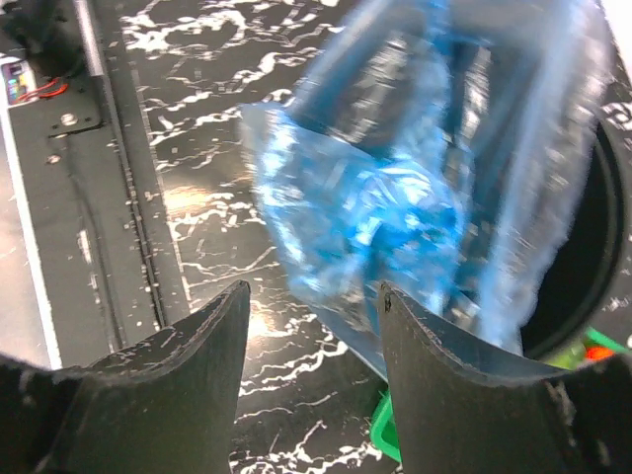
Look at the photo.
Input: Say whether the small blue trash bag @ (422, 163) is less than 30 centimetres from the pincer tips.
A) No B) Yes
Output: B) Yes
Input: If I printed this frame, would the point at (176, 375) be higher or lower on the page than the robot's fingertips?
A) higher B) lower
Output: B) lower
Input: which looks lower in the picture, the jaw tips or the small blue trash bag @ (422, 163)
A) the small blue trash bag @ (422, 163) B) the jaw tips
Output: B) the jaw tips
